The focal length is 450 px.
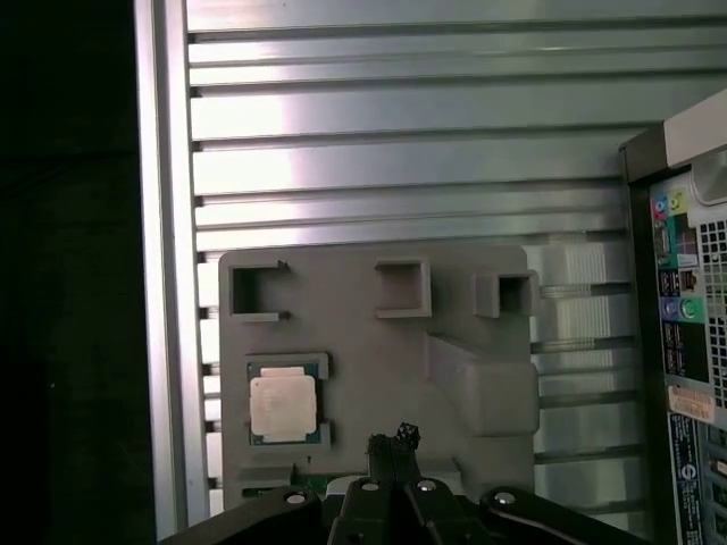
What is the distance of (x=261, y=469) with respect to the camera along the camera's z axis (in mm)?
304

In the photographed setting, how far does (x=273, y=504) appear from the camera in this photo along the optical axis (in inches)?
4.25

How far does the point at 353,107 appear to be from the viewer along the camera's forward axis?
32.6cm

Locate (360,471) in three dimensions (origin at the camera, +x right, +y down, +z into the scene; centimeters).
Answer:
(-0.1, 13.4, 31.1)

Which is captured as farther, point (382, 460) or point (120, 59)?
point (120, 59)

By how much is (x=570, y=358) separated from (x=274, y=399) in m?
0.21

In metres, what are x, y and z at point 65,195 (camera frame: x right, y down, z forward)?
(-0.756, -0.211, 1.134)

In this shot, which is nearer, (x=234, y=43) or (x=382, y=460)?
(x=382, y=460)

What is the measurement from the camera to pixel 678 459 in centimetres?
30.9

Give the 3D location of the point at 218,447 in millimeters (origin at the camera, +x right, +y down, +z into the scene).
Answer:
(-101, 119, 314)

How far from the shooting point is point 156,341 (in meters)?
0.32

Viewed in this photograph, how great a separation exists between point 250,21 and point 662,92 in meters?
0.31

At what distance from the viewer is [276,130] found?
1.063 feet

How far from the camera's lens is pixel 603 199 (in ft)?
1.09

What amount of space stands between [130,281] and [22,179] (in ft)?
1.25

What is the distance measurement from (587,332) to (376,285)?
0.523 feet

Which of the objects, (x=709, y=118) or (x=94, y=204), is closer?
(x=709, y=118)

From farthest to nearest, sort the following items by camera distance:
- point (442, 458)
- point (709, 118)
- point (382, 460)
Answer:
point (442, 458) > point (709, 118) > point (382, 460)

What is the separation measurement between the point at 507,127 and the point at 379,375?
202 mm

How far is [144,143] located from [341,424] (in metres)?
0.24

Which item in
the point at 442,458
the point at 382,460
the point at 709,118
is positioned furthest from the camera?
the point at 442,458

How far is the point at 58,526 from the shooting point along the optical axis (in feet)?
3.64

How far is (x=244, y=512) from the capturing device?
0.341 ft
